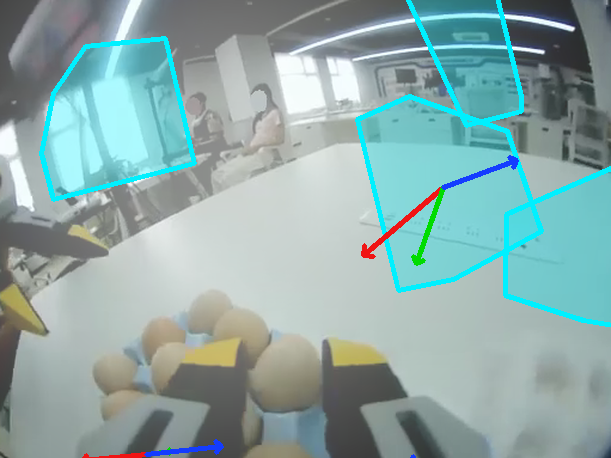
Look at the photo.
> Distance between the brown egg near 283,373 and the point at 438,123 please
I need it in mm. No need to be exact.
That's roughly 2465 mm.
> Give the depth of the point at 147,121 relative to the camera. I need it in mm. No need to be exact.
Its depth is about 3458 mm.
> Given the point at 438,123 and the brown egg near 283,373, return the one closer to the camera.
The brown egg near 283,373 is closest.
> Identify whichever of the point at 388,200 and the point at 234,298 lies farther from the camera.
The point at 388,200 is further away.
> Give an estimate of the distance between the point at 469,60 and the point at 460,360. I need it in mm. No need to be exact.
About 7218 mm apart.
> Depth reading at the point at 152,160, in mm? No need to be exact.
The point at 152,160 sits about 3677 mm away.
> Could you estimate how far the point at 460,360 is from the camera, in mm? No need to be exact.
Estimated at 140 mm.
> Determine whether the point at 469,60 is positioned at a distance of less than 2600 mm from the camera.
no
